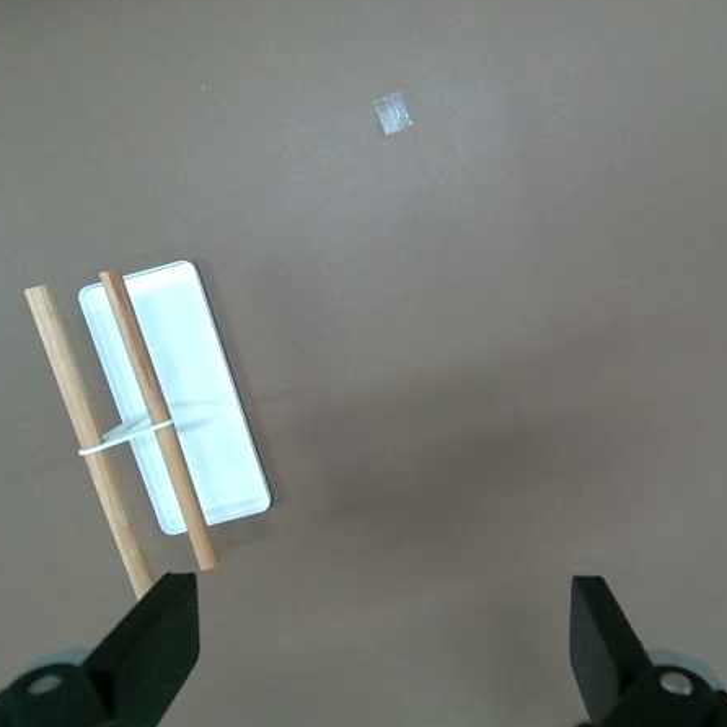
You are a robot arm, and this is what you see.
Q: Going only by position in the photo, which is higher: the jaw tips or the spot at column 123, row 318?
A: The spot at column 123, row 318
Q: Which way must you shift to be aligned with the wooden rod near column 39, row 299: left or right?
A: Left
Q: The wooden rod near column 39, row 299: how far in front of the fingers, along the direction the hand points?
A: Approximately 273 millimeters
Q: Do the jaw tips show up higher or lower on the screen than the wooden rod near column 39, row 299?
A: Lower
